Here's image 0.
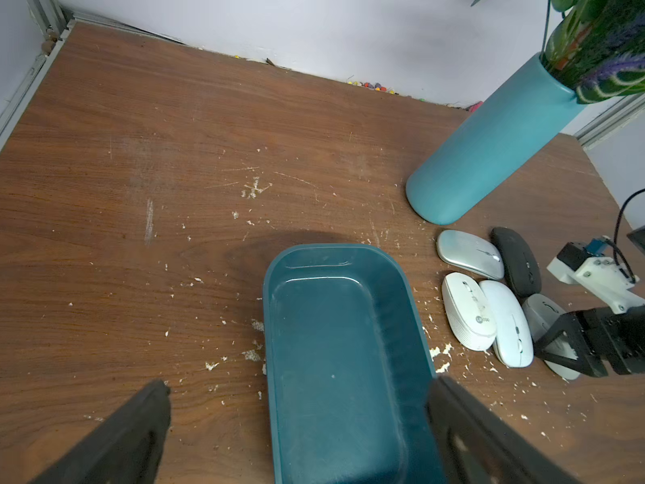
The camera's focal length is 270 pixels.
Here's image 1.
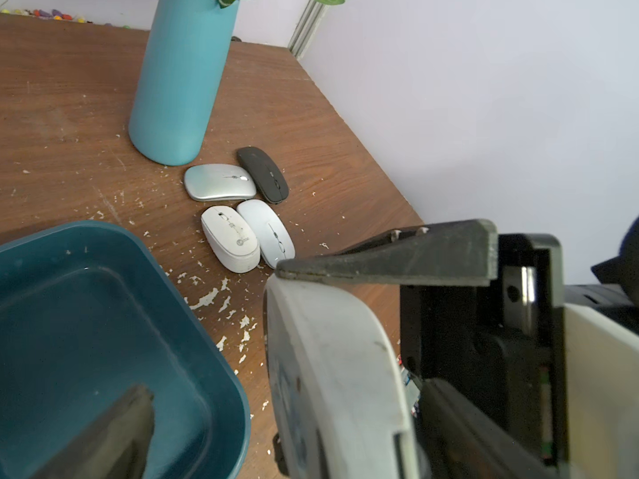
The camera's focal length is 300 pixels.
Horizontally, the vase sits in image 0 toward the right.
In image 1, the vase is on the left.
